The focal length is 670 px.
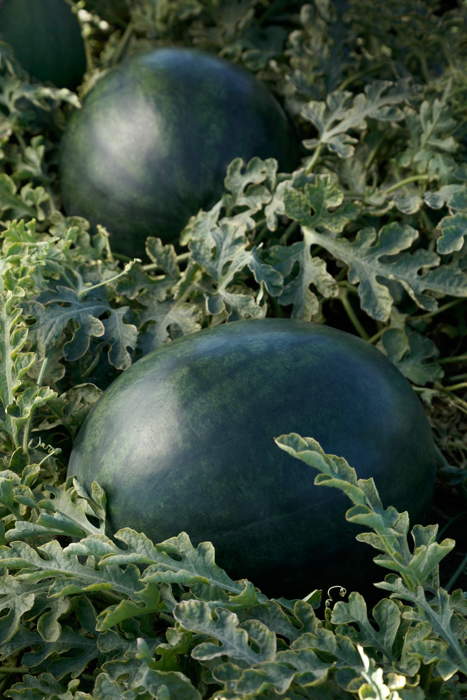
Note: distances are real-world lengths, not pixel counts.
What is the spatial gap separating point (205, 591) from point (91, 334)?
0.77 m

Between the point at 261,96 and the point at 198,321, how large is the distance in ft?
3.17

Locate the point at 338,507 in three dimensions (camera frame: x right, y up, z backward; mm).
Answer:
(209, -315, -1334)

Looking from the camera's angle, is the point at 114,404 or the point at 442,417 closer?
the point at 114,404

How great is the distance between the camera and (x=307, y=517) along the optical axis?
1323 mm

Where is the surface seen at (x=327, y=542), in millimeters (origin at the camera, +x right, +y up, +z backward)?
(188, -388, -1342)

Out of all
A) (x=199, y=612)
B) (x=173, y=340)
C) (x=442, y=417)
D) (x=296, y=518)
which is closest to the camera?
(x=199, y=612)

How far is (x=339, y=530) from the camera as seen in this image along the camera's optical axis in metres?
1.34

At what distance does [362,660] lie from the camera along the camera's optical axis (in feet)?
3.56

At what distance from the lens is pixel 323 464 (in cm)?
103

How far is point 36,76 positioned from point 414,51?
5.04 feet

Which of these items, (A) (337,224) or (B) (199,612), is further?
(A) (337,224)

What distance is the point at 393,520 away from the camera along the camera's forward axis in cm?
113

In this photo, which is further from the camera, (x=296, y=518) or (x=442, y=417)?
(x=442, y=417)

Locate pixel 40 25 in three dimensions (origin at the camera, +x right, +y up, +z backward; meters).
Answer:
(-0.78, 1.32, -2.71)

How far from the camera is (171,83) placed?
2.23m

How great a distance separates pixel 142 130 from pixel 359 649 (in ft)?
5.62

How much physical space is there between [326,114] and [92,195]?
882mm

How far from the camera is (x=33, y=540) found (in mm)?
1471

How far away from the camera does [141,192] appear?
215 cm

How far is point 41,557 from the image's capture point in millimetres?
1459

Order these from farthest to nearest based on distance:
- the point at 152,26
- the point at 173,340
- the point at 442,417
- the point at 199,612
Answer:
1. the point at 152,26
2. the point at 442,417
3. the point at 173,340
4. the point at 199,612

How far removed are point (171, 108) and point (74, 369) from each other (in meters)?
0.96
